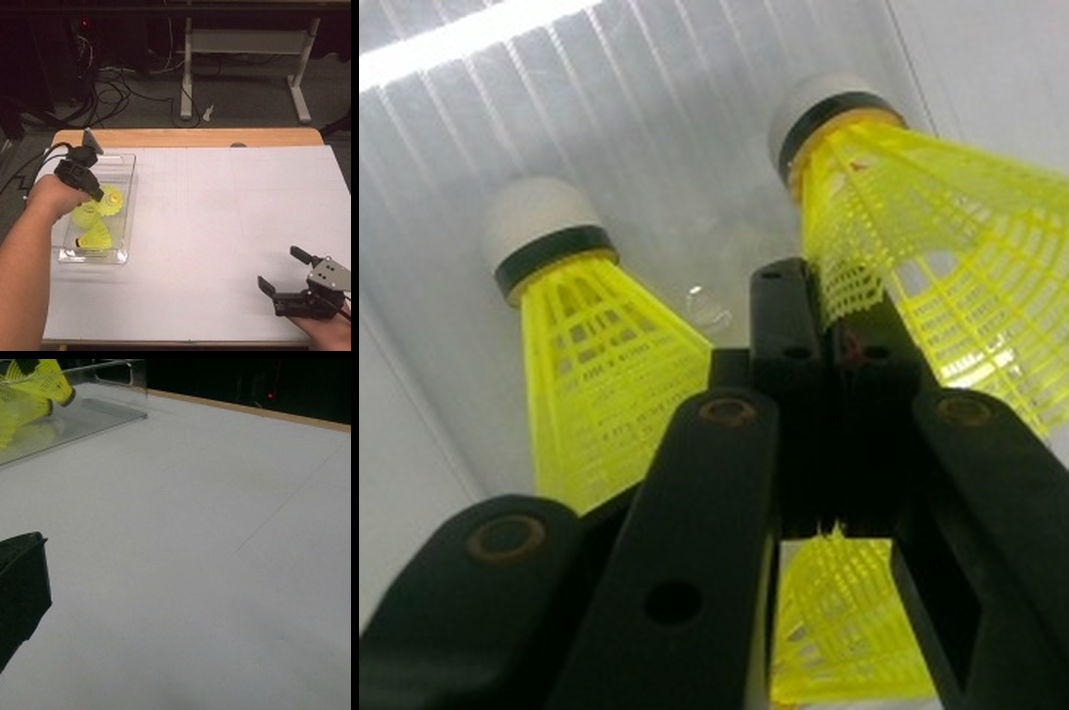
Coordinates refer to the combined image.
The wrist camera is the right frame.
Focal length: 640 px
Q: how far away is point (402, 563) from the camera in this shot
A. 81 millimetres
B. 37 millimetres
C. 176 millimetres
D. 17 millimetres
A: C
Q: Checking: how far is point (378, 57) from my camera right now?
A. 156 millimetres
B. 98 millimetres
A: A
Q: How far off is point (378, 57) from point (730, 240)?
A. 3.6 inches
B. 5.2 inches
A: A
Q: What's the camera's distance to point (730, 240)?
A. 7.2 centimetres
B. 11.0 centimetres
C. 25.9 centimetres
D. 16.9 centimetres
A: D
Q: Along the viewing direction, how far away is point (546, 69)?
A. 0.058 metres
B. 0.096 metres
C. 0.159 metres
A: C
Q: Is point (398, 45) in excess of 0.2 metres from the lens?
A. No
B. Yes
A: A
